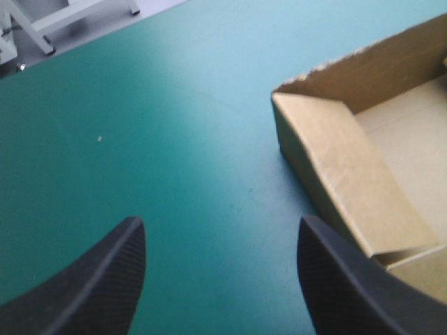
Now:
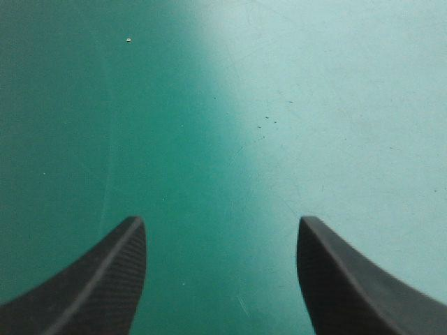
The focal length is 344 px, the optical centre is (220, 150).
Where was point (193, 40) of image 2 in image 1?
[158, 138]
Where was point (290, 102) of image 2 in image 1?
[250, 194]
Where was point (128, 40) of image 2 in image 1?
[99, 141]
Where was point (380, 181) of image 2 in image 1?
hidden
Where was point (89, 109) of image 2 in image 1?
[69, 215]
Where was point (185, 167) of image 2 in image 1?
[164, 268]
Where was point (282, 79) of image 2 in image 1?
[241, 173]
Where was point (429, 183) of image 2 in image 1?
hidden
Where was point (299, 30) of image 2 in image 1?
[250, 124]
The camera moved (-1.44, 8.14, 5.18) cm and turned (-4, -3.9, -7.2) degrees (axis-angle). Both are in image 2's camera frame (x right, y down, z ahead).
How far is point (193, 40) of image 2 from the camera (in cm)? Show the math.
In image 1: (158, 138)
Lens distortion: small
With the camera's turn undone = (158, 138) rotated by (4, 3.9, 7.2) degrees = (185, 108)
Shift in y = 108 - 40 = 68 px
Pixels from centre = 108 - 150 = -42 px
Depth = (focal length × move down - pixels from centre × move ahead) / shift = (344 × 8.14 - (-42) × 5.18) / 68 = (2800.16 - (-217.56)) / 68 = 3017.72 / 68 = 44.4 cm
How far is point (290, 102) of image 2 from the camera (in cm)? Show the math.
In image 1: (250, 194)
Lens distortion: small
With the camera's turn undone = (250, 194) rotated by (4, 3.9, 7.2) degrees = (269, 175)
Shift in y = 175 - 102 = 73 px
Pixels from centre = 175 - 150 = 25 px
Depth = (focal length × move down - pixels from centre × move ahead) / shift = (344 × 8.14 - 25 × 5.18) / 73 = (2800.16 - 129.5) / 73 = 2670.66 / 73 = 36.6 cm
